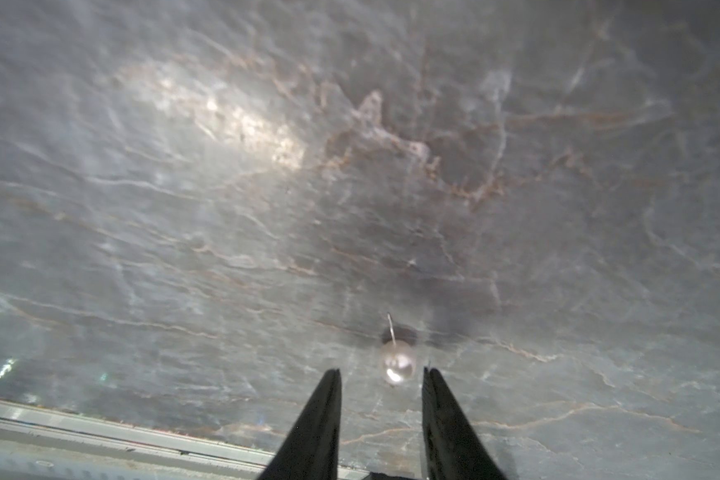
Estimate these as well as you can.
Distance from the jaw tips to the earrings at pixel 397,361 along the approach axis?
About 1 centimetre
